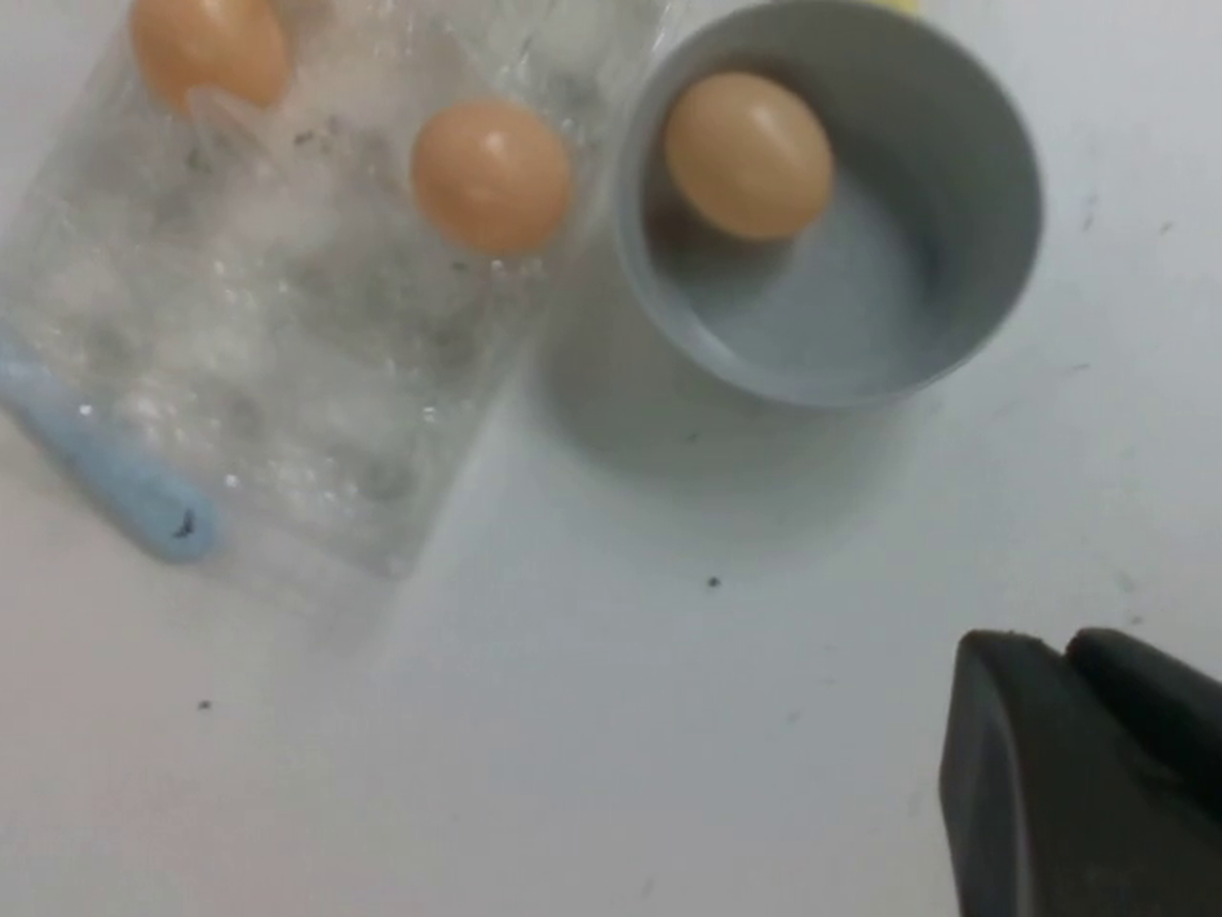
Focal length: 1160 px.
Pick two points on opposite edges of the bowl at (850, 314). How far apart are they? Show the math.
Physical size ~ 12.5 cm
Opposite edges: (615, 204), (1041, 204)
Apparent size = 1041 - 615 = 426 px
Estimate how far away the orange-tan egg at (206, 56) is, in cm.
35.6
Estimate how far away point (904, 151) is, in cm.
37.4
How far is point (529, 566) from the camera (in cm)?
38.0
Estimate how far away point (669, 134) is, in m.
0.357
